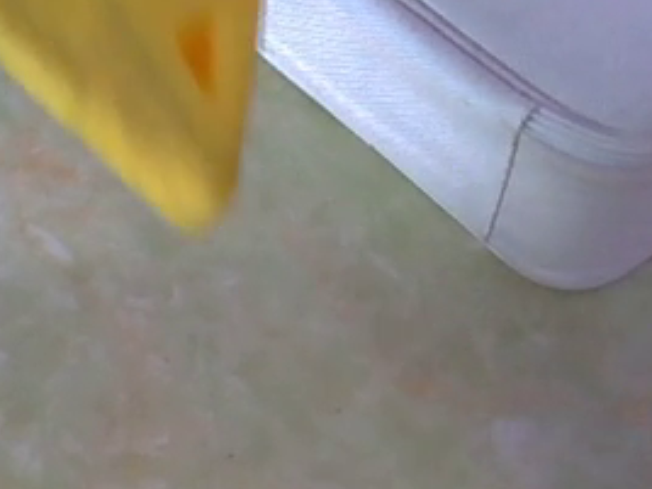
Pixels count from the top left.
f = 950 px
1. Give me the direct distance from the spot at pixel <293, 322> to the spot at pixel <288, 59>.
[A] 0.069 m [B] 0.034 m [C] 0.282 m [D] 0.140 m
[D] 0.140 m
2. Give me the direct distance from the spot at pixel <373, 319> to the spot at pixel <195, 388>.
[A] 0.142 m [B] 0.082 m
[B] 0.082 m
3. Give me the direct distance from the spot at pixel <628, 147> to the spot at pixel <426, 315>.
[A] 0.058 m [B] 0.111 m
[B] 0.111 m
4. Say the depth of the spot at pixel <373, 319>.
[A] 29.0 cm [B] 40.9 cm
[B] 40.9 cm
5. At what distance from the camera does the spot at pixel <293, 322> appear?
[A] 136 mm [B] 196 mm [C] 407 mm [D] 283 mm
[C] 407 mm
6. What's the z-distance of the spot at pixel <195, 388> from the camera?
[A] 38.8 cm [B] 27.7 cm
[A] 38.8 cm
